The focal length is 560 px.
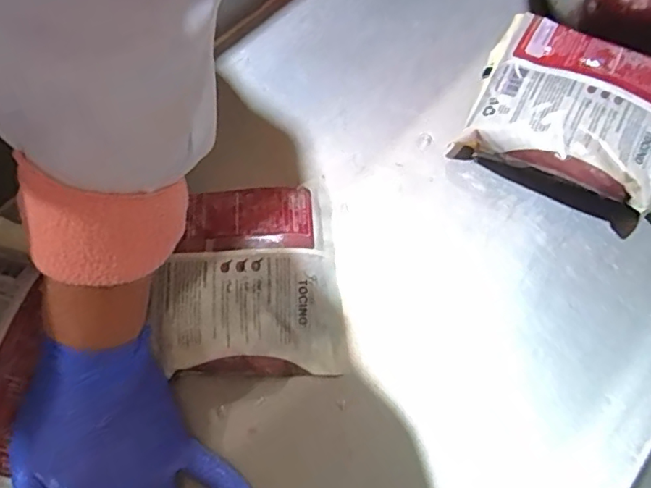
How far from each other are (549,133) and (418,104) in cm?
11.8

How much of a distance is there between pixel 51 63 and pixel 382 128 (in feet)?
0.96

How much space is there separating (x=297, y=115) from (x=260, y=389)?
229 millimetres

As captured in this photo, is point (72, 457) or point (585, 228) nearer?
point (72, 457)

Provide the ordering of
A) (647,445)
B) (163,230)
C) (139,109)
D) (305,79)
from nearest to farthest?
(139,109), (163,230), (647,445), (305,79)

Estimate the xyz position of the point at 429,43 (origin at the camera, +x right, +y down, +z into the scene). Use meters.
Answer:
(0.096, -0.187, 0.511)

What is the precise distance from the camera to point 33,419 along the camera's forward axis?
12.62 inches

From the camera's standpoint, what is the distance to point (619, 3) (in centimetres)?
47.6

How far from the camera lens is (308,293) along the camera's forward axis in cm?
39.5

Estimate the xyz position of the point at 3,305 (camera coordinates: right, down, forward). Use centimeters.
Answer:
(-20.9, 4.0, 36.8)

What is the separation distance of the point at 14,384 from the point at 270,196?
20.4 centimetres

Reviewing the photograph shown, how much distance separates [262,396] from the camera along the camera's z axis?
38.7 centimetres

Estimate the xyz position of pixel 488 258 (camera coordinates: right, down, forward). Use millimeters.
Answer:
(125, 10, 429)

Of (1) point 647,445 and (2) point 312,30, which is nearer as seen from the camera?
(1) point 647,445

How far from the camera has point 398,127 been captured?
1.561 feet

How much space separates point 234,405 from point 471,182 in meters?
0.25

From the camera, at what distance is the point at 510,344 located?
405 millimetres

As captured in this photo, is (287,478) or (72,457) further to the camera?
(287,478)

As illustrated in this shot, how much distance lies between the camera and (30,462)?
32.4 centimetres

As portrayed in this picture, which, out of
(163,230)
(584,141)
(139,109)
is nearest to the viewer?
(139,109)

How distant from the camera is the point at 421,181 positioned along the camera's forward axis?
44.9 cm

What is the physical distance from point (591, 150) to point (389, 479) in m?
0.27

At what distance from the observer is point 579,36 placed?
1.485 ft
